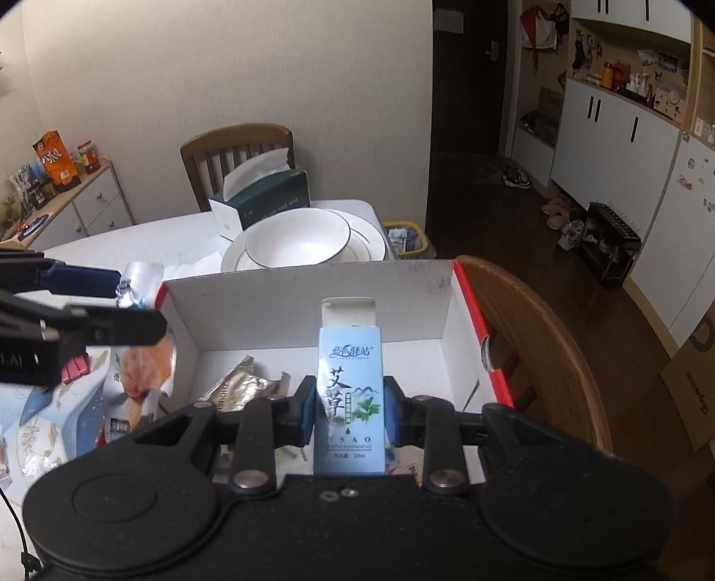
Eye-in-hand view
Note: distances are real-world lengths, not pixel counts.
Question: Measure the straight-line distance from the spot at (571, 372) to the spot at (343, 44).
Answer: 1.14m

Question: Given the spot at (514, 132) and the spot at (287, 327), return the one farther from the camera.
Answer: the spot at (514, 132)

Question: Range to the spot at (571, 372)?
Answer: 0.28m

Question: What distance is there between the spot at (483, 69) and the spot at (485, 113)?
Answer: 0.42m

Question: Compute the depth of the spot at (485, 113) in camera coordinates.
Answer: 2.41m

